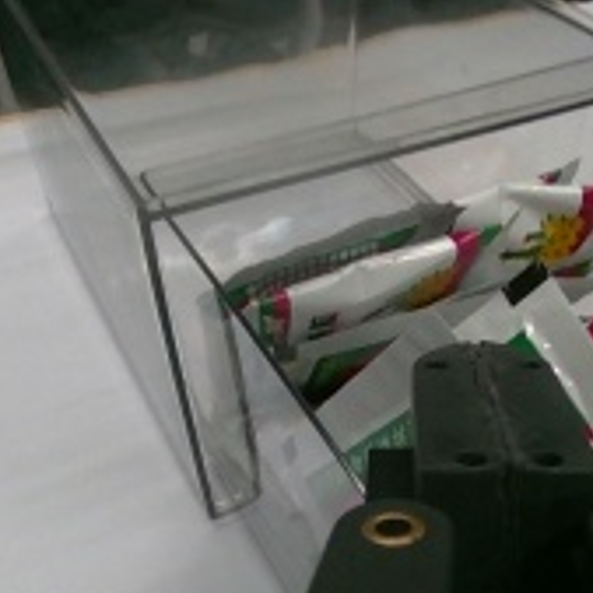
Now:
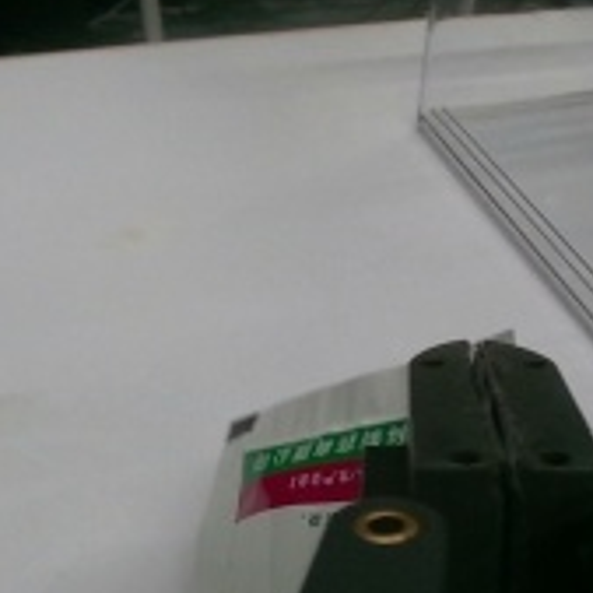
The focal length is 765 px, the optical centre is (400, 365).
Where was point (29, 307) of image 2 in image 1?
out of view
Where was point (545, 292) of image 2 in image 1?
[117, 349]
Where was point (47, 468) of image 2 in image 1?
out of view
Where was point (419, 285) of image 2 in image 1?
[6, 358]
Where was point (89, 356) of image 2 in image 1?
out of view
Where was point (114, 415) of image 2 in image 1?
out of view
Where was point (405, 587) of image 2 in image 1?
on the gripper
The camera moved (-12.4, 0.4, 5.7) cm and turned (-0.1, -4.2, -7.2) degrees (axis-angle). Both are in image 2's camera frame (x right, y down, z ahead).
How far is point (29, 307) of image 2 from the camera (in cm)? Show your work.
Same point in image 1: out of view, so can't triangulate
Depth: about 20.2 cm
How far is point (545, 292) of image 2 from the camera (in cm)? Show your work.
Same point in image 1: (117, 349)
Lens distortion: small
Corrected for the turn = (117, 349) rotated by (0.1, 4.2, 7.2) degrees = (183, 317)
Disparity in x = 183 - 545 = -362 px
Pixels from centre = 183 - 400 = -217 px
Depth = (focal length * move right - pixels from centre * move ahead) / disparity = (765 * (-12.4) - (-217) * 5.7) / (-362) = (-9486 - (-1236.9)) / (-362) = -8249.1 / (-362) = 22.8 cm
